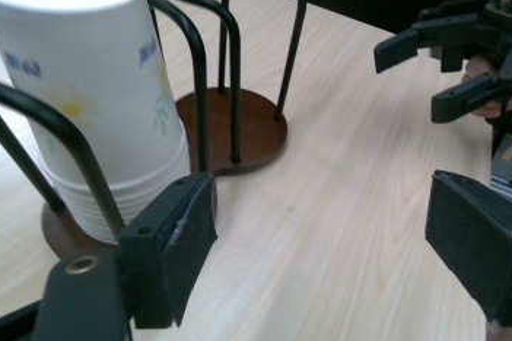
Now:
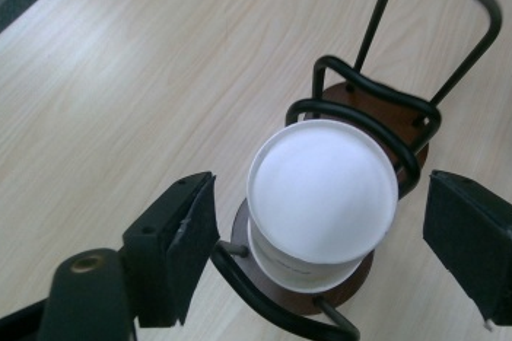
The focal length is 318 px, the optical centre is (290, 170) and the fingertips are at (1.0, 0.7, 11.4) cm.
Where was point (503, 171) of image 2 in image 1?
[359, 165]
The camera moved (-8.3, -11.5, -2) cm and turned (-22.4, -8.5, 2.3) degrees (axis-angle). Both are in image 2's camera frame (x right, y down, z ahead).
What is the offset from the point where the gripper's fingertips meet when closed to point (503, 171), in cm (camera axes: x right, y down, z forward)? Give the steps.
Same point in image 1: (359, 165)
Lens distortion: small
With the camera's turn undone = (359, 165) rotated by (22.4, 8.5, -2.3) degrees = (417, 25)
Parallax in y = 25 - 171 = -146 px
Pixels from centre = 25 - 170 = -145 px
Depth = (focal length * move down - pixels from centre * move ahead) / parallax = (318 * (-11.5) - (-145) * (-2)) / (-146) = (-3657 - 290) / (-146) = -3947 / (-146) = 27.0 cm
Right of the camera: about 18.3 cm
Down from the camera: about 0.0 cm
Offset = (right, down, depth) - fingertips = (18.3, 0.0, 27.0) - (1.0, 0.7, 11.4) = (17.3, -0.7, 15.6) cm
Between the fingers? no
